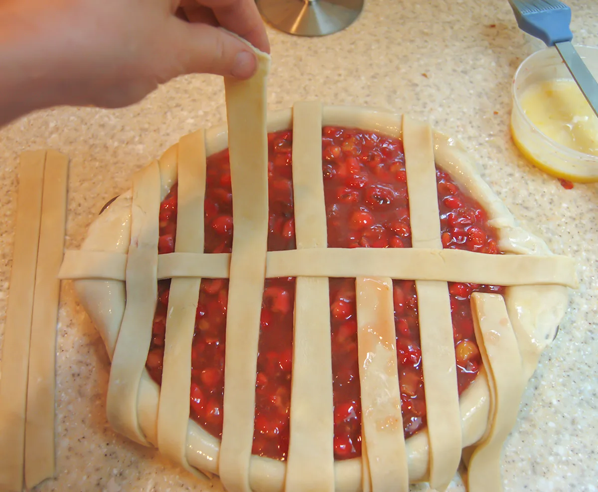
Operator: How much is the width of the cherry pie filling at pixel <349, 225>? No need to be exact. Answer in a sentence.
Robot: The width across the cherry pie filling at pixel <349, 225> works out to 19 centimeters.
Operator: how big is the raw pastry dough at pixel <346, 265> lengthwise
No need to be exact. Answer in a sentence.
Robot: Along its longest axis, the raw pastry dough at pixel <346, 265> measures 28 centimeters.
